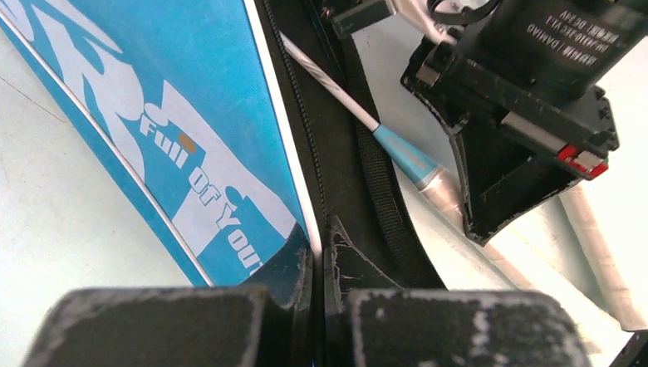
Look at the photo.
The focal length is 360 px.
Prompt: closest to cam between the spot at pixel x=330, y=51 and the spot at pixel x=145, y=121?
Response: the spot at pixel x=145, y=121

